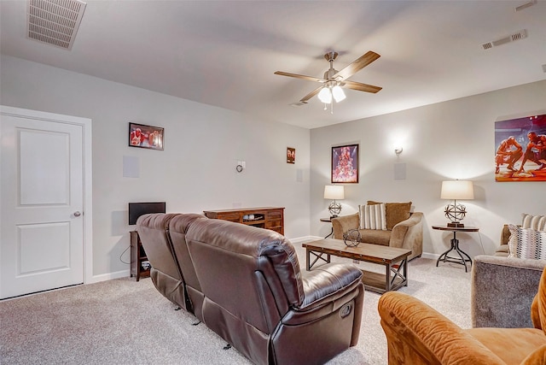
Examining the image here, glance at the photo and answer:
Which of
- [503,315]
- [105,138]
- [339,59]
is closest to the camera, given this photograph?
[503,315]

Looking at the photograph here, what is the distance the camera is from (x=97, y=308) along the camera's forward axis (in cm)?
270

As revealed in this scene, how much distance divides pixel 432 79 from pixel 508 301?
290 cm

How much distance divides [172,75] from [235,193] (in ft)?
7.53

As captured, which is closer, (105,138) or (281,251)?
(281,251)

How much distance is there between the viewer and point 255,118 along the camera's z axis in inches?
211

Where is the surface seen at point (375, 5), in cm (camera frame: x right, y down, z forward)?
(81, -140, 213)

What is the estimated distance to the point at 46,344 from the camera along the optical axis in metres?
2.09

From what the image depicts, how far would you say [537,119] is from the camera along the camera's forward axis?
145 inches

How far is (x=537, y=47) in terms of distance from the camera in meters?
2.77

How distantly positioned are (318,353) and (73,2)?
3117 millimetres

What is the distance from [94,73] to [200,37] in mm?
1743

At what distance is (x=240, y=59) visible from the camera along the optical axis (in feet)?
9.86

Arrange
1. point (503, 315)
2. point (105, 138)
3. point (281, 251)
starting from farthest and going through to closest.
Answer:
point (105, 138) > point (503, 315) > point (281, 251)

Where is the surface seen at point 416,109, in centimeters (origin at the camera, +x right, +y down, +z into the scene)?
(256, -129, 480)

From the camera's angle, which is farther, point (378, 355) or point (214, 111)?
point (214, 111)

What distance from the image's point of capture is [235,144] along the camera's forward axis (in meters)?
5.03

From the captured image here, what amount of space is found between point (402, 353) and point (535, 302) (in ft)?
2.94

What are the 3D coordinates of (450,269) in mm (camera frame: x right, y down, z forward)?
(2584, 1270, 3936)

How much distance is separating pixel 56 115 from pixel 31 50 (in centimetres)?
72

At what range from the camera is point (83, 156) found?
11.2 ft

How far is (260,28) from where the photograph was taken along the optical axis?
96.0 inches

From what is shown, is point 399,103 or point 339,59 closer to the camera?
point 339,59
